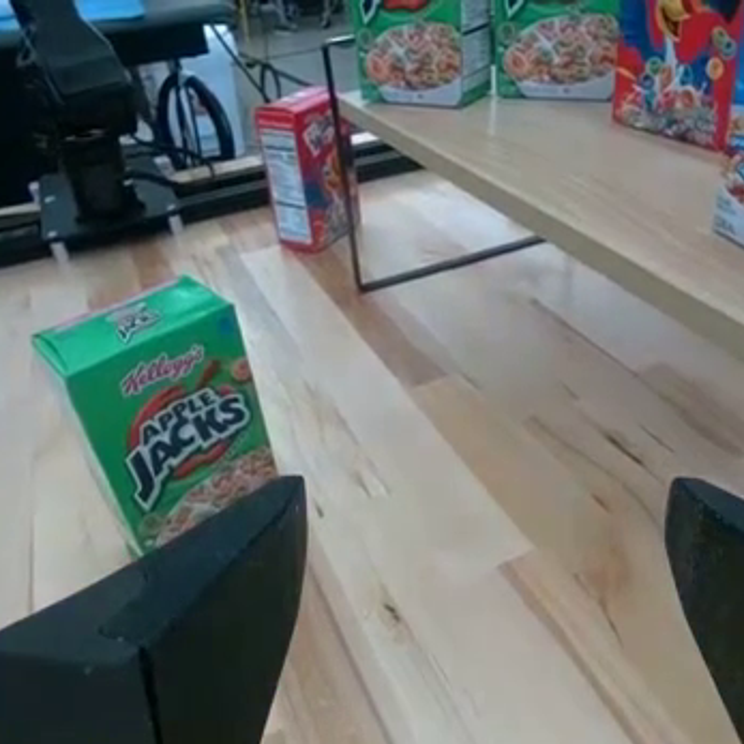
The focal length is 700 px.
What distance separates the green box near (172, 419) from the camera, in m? 0.290
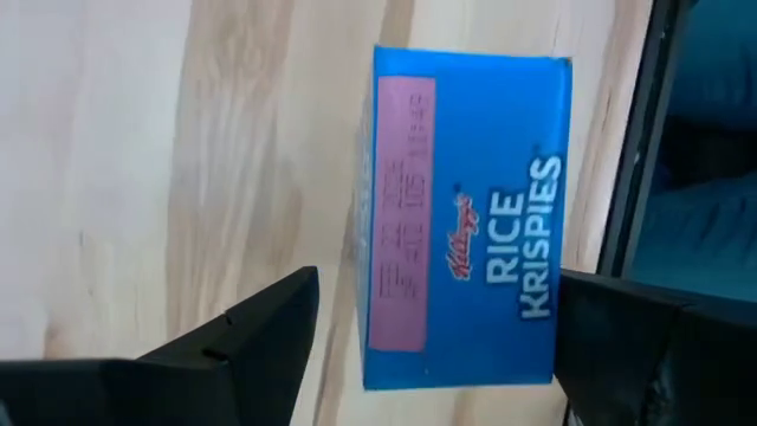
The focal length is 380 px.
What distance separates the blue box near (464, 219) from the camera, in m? 0.073
